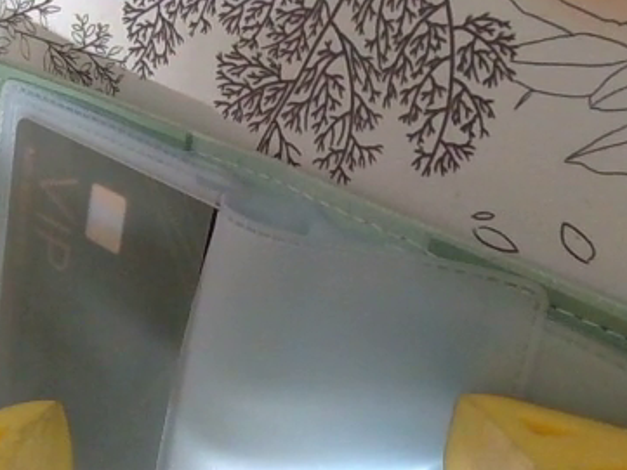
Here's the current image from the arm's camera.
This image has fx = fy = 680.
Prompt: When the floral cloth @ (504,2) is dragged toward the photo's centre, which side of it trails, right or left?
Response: Right.

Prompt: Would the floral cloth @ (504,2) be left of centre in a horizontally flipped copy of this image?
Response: Yes.

